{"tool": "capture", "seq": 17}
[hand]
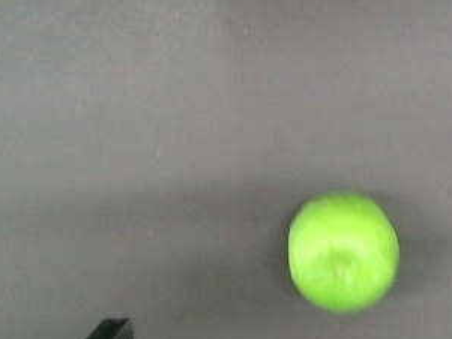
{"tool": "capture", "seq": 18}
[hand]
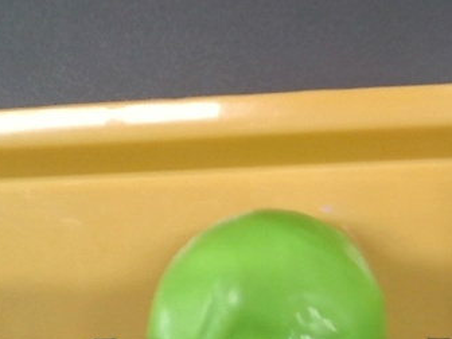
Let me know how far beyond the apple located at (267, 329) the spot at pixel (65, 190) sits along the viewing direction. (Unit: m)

0.084

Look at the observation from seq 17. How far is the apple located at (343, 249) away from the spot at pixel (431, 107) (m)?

0.124

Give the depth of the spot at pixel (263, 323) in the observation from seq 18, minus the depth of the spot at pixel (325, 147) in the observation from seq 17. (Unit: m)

-0.280

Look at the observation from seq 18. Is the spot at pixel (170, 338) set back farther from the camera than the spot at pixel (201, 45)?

no

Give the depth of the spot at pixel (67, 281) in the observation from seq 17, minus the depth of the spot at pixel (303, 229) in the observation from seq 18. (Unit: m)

0.342

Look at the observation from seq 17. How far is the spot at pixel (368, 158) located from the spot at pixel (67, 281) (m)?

0.260

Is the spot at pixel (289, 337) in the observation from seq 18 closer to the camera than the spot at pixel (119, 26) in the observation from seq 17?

yes

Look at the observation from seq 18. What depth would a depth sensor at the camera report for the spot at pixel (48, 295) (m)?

0.223

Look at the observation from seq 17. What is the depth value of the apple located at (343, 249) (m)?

0.357

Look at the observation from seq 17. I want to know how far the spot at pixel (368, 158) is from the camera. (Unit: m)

0.413

